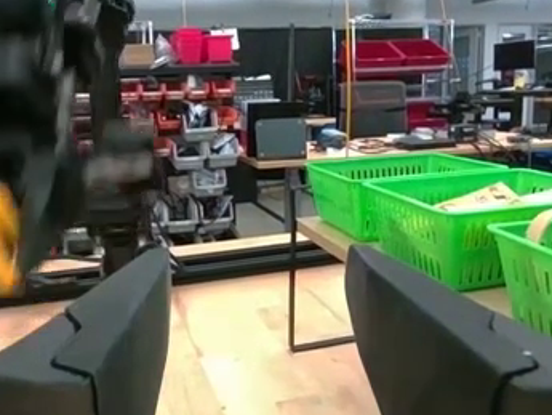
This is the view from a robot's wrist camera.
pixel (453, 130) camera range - 285.5 cm
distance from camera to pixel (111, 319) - 7.0 cm
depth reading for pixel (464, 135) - 278.0 cm
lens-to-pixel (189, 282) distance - 77.0 cm
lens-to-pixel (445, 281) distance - 35.9 cm
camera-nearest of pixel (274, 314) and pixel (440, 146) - pixel (274, 314)
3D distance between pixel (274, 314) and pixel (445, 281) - 34.0 cm
